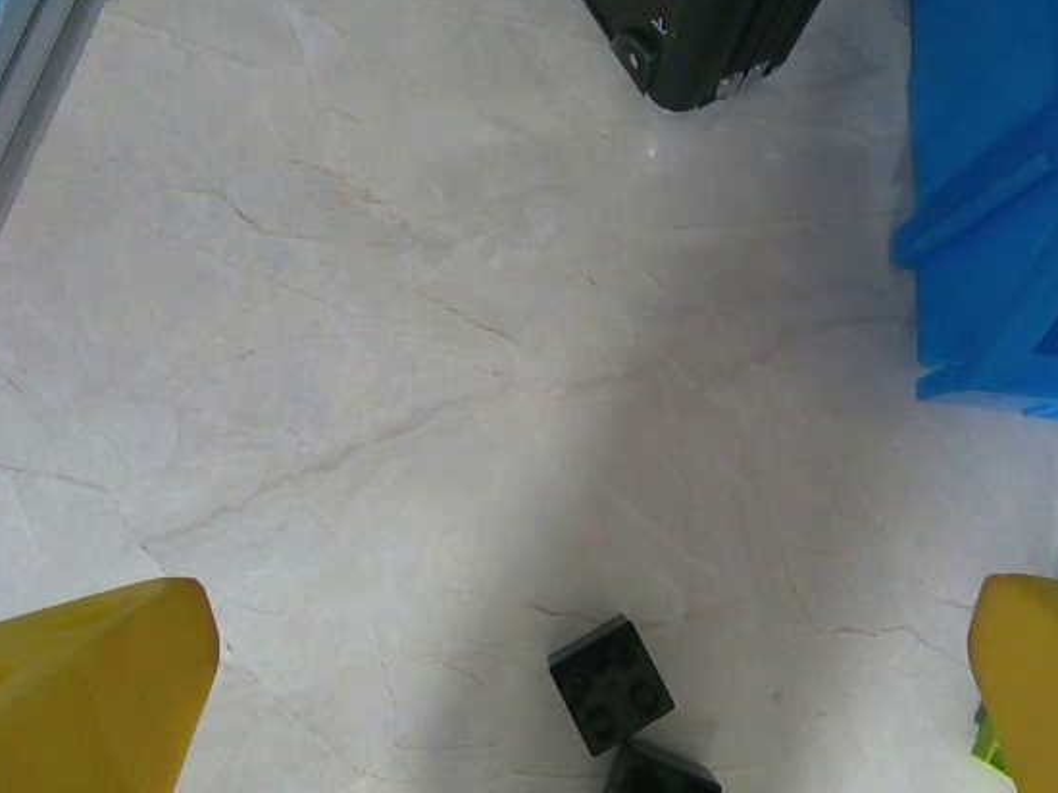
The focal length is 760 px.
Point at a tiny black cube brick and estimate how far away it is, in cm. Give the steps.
Pixel: (610, 686)
Endpoints: (585, 638), (634, 732)
Size in pixels = √((634 - 585)² + (732 - 638)²) = 106 px
Real size ≈ 3.4 cm
Depth = focal length × real size / size in pixels = 760 × 3.4 / 106 = 24.4 cm
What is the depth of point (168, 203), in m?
0.292
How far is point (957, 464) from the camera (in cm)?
29.3
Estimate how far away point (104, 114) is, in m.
0.298
